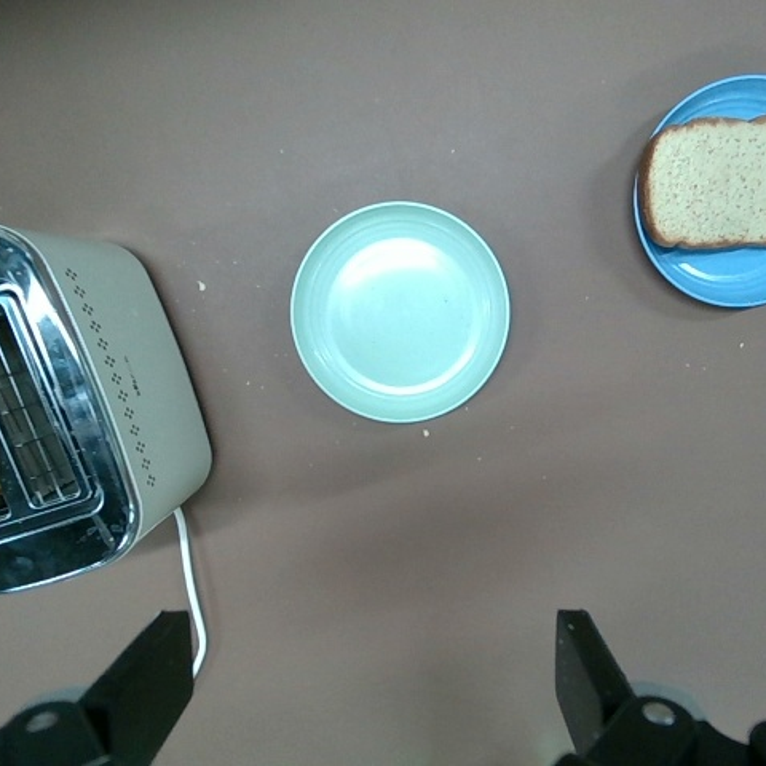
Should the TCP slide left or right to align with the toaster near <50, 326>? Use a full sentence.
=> To line up with the toaster near <50, 326>, the gripper must shift left.
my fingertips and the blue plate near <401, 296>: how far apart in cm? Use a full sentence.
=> From the end effector fingertips to the blue plate near <401, 296> it is 43.9 centimetres.
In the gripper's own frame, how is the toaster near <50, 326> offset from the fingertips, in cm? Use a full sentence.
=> The gripper should go 23.2 centimetres to the left, 8.3 centimetres up and 25.0 centimetres forward.
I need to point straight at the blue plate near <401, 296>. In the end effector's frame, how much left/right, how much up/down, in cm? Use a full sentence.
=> The gripper should go 0.3 centimetres to the left and 11.3 centimetres up.
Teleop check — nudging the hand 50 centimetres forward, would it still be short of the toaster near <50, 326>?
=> No
